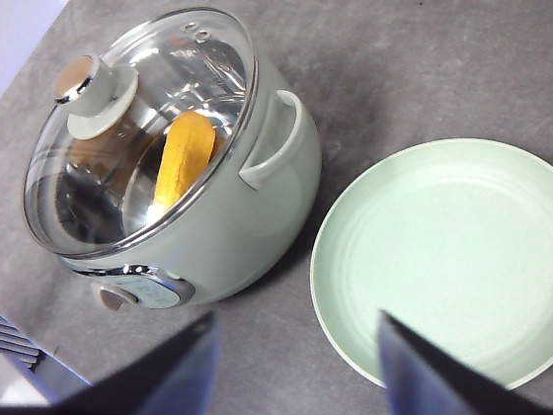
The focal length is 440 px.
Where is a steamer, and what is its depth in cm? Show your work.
Location: (222, 198)
Opposite edges: (54, 252), (283, 82)
Size in the image = sqrt((283 - 54)^2 + (252 - 82)^2) = 285 px
Actual size: about 22.0 cm
Distance = focal length * actual size / size in the image = 440 * 22.0 / 285 = 34.0 cm
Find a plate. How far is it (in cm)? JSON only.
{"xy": [458, 257], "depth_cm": 33.9}
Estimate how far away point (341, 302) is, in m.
0.361
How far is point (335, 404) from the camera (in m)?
0.341
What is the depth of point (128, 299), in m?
0.370
